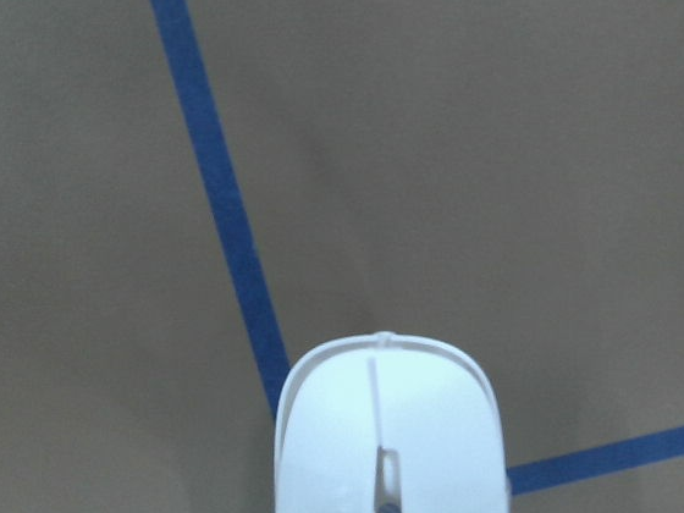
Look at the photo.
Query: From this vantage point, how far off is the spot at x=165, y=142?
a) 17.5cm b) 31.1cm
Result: a) 17.5cm
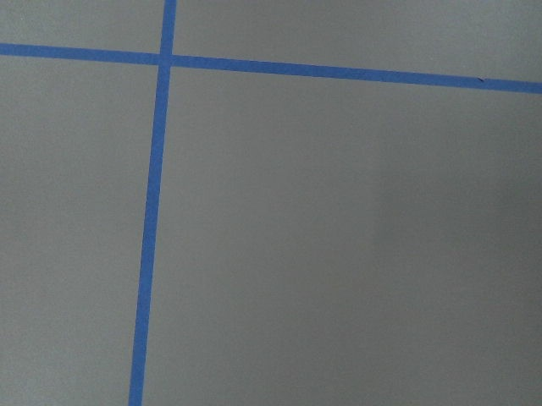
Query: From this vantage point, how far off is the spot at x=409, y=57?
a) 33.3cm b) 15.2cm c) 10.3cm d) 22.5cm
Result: a) 33.3cm
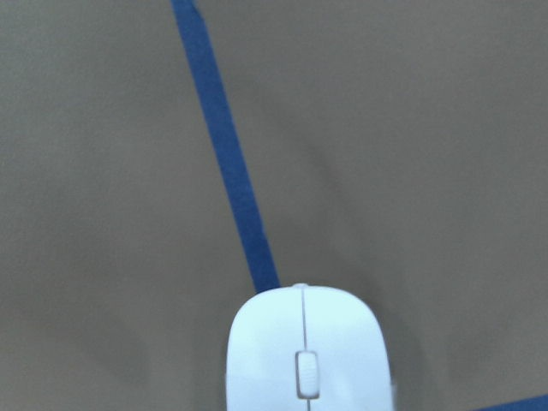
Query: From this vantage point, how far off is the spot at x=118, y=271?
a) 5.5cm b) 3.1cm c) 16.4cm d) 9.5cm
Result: c) 16.4cm
